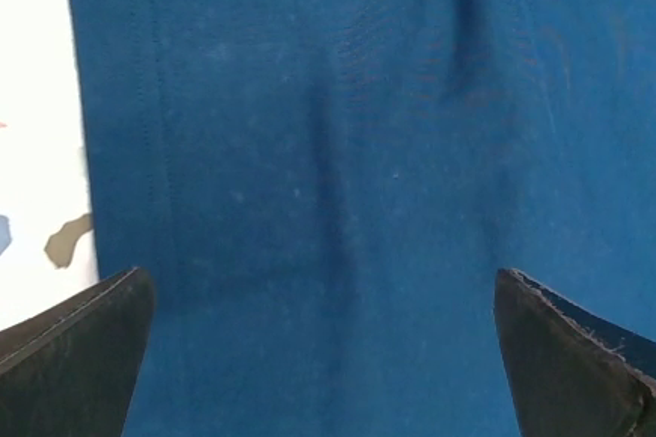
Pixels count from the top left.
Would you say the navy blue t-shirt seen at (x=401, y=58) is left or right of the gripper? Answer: right
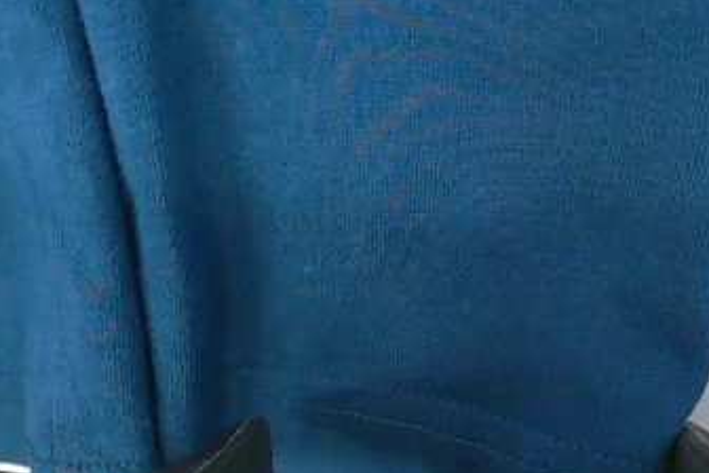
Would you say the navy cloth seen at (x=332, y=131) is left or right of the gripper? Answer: left
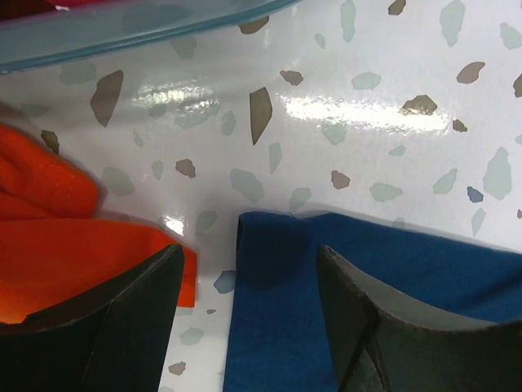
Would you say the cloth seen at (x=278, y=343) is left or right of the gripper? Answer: right
